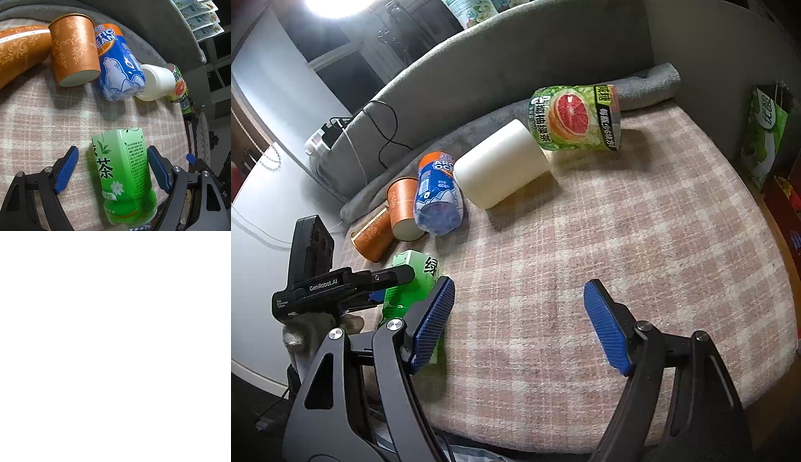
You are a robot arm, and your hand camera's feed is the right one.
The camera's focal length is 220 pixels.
Is the grey padded wall at (516, 60) farther from the camera than the spot at pixel (469, 401), or is it the other way around?
A) the grey padded wall at (516, 60) B) the spot at pixel (469, 401)
A) the grey padded wall at (516, 60)

Give the depth of the spot at pixel (648, 352) relative to the camera.
A) 178 mm B) 100 mm C) 319 mm D) 56 mm
D) 56 mm

between the spot at pixel (486, 147) and the spot at pixel (637, 209) which is further from camera
A) the spot at pixel (486, 147) B) the spot at pixel (637, 209)
A) the spot at pixel (486, 147)

Estimate the true distance between the spot at pixel (378, 220) and the spot at pixel (486, 147).
A) 220 mm B) 141 mm
A) 220 mm

